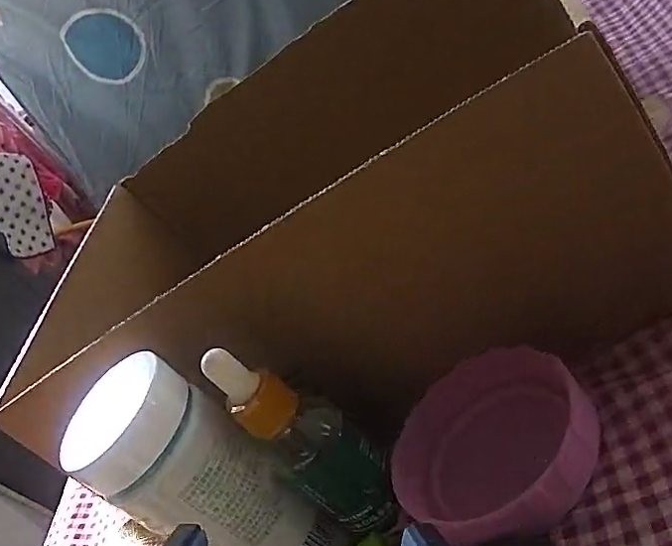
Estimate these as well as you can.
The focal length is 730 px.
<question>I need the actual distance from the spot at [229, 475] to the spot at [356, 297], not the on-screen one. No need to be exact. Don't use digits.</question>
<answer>seventy-two millimetres</answer>
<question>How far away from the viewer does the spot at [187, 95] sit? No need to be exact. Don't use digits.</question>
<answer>one thousand seven hundred twenty-nine millimetres</answer>
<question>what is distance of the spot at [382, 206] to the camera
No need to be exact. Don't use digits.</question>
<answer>two hundred twenty-one millimetres</answer>
